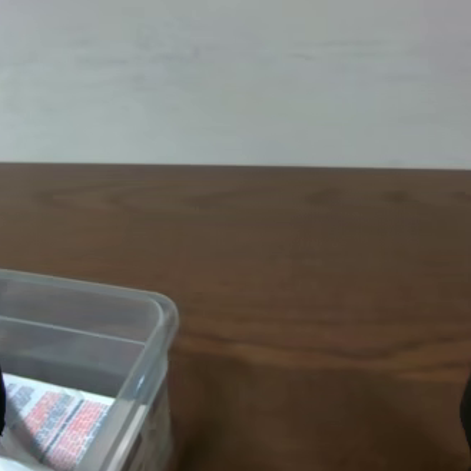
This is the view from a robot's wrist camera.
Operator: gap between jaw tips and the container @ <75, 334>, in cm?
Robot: Something like 19.0 centimeters.
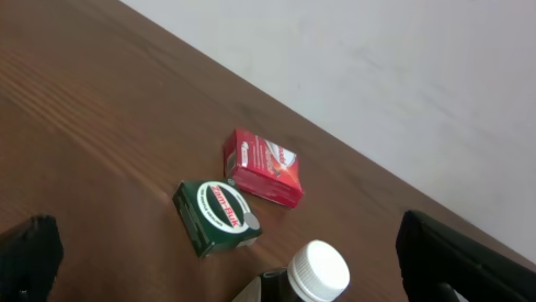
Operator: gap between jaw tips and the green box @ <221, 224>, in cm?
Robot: Something like 21.6 centimeters.
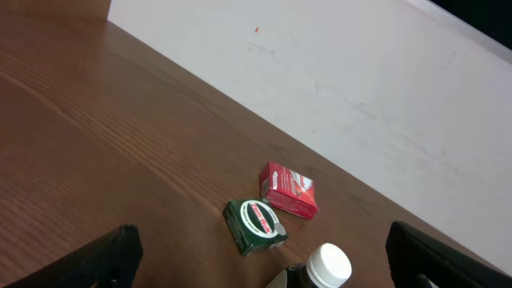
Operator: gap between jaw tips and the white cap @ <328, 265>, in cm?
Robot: Something like 12.4 centimeters.
